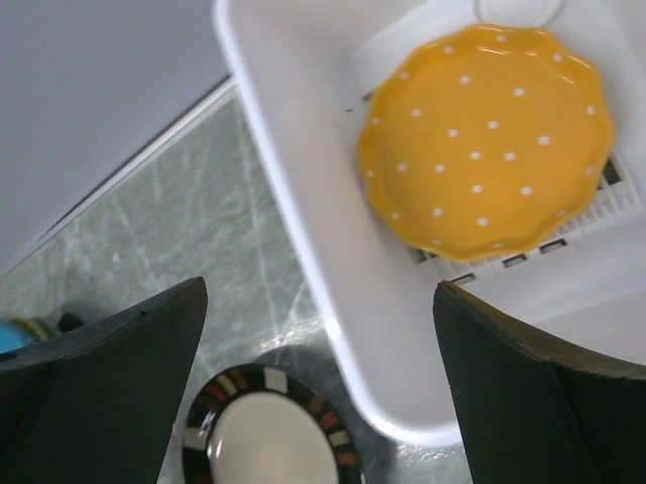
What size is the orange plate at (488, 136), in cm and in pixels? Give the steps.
Physical size ≈ 19.2 cm
Opposite edges: (457, 32), (514, 252)
Size in pixels = √((514 - 457)² + (252 - 32)²) = 227 px
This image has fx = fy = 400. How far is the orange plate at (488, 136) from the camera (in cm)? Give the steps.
Distance = focal length · physical size / size in pixels = 400 · 19.2 / 227 = 33.8 cm
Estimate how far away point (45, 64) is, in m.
0.37
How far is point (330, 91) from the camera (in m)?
0.38
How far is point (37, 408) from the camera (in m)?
0.07
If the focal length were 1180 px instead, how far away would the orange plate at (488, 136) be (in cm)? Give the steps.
Distance = focal length · physical size / size in pixels = 1180 · 19.2 / 227 = 99.8 cm
